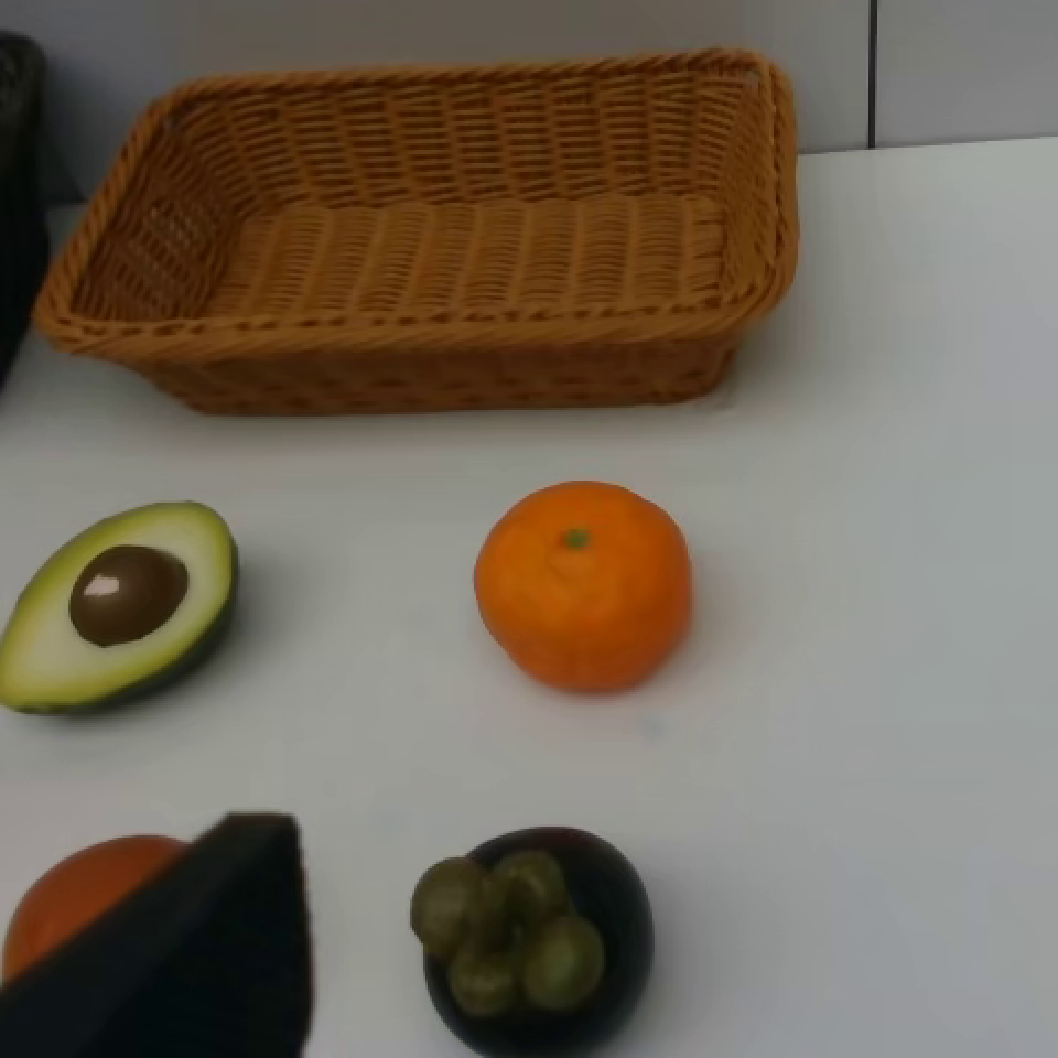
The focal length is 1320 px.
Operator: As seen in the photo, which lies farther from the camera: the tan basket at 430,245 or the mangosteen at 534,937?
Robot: Farther: the tan basket
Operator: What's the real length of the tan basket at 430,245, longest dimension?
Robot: I'd guess 31.1 cm.
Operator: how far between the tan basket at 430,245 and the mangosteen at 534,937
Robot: It's about 40.5 cm.
